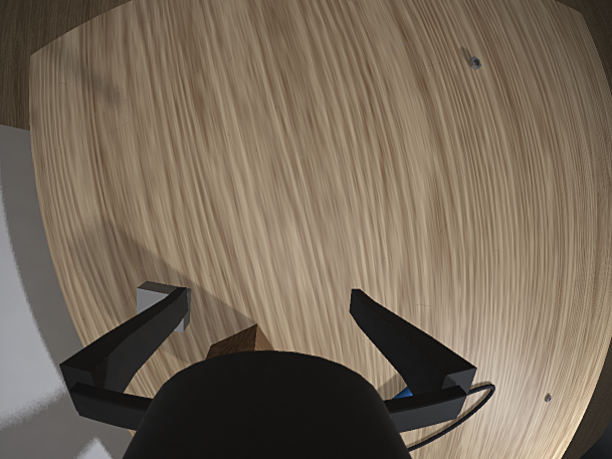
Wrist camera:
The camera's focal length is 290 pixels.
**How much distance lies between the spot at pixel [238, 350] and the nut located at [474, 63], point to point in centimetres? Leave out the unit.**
36.2

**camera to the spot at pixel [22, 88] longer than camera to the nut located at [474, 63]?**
Yes

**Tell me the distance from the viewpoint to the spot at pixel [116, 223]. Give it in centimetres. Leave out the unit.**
22.2

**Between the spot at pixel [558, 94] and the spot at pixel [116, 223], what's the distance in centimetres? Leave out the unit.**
56.4

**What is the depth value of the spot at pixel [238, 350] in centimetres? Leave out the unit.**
21.2

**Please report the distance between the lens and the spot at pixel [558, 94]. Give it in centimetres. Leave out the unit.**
26.6

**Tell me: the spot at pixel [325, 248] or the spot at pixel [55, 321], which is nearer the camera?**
spot at pixel [325, 248]

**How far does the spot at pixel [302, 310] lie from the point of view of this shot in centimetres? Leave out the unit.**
25.3

